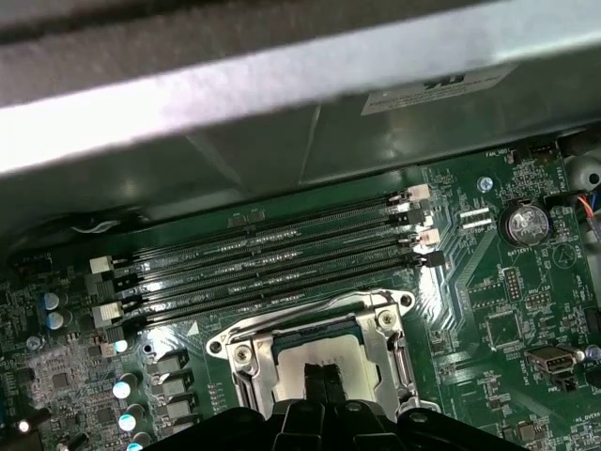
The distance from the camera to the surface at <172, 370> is 6.7 in.
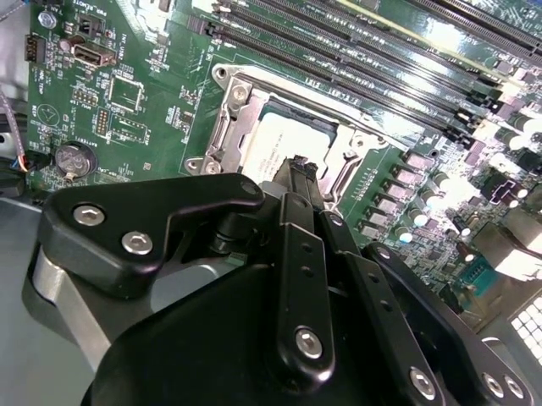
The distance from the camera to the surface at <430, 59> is 6.4 in.
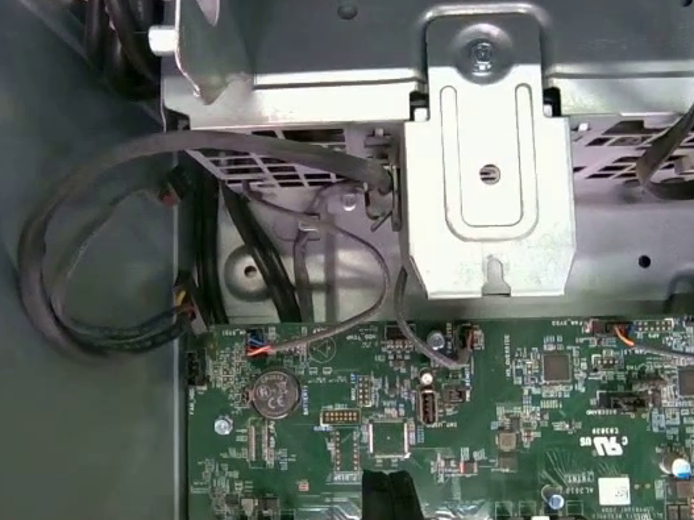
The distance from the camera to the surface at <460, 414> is 8.8 in.
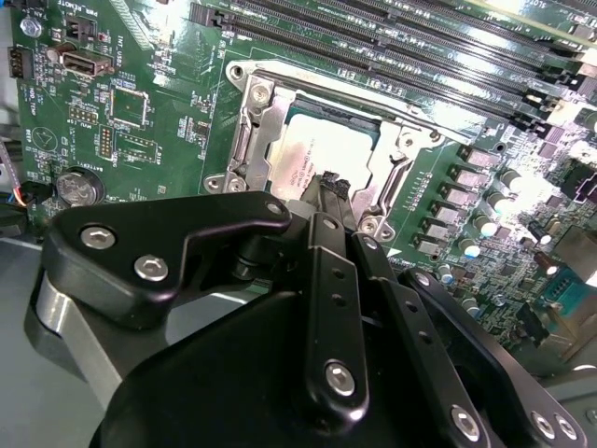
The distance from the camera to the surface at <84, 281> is 2.7 in.
